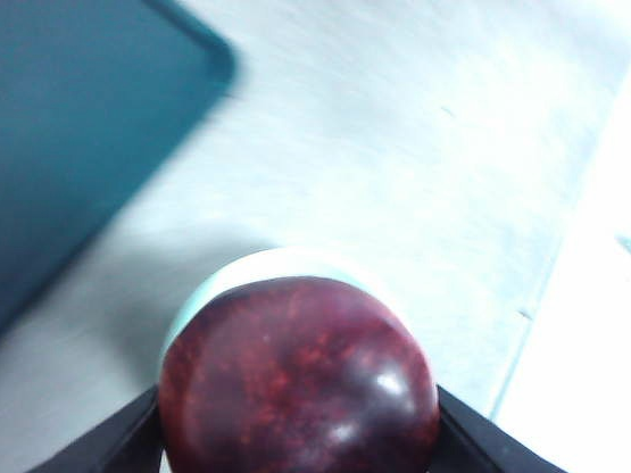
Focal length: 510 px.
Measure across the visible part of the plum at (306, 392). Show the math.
True span ~ 5.5 cm
Edges: (164, 436), (425, 357)
Apparent span = sqrt((425 - 164)**2 + (436 - 357)**2) = 273 px
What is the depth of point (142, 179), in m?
0.303
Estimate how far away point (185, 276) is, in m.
0.298
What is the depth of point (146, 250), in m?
0.295
